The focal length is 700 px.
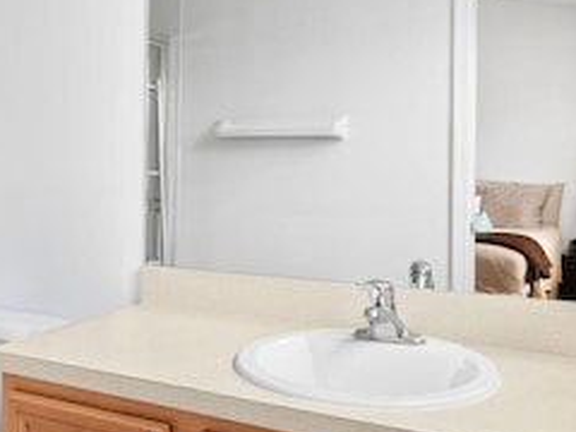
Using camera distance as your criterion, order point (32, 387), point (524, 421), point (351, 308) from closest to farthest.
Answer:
point (524, 421), point (32, 387), point (351, 308)

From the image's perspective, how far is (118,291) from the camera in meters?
1.97

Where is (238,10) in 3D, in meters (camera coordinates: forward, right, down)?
(1.79, -0.13, -0.53)

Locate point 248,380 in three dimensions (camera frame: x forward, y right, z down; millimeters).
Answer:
(1276, -76, 291)

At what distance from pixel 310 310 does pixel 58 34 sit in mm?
1093

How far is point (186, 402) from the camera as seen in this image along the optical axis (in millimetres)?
1243

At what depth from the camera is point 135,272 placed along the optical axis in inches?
76.5

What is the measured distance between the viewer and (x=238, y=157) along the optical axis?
5.97 ft

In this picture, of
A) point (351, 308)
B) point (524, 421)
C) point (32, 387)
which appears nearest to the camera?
point (524, 421)

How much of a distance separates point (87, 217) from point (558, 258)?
48.5 inches

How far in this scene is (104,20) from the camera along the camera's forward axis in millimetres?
1936

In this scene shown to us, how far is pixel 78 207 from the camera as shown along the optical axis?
2.01 meters

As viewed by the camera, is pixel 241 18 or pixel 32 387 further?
pixel 241 18

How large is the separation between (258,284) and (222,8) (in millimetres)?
721

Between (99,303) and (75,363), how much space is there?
2.17 feet

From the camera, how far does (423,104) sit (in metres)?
1.62

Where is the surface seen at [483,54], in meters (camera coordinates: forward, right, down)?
(1.57, 0.42, -0.36)

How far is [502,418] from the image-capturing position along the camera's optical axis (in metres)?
1.13

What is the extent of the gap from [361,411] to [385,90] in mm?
798

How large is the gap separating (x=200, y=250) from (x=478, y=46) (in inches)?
33.5

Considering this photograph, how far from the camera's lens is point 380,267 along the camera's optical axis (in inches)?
66.2

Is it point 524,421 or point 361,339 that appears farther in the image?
point 361,339

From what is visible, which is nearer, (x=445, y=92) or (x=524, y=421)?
(x=524, y=421)
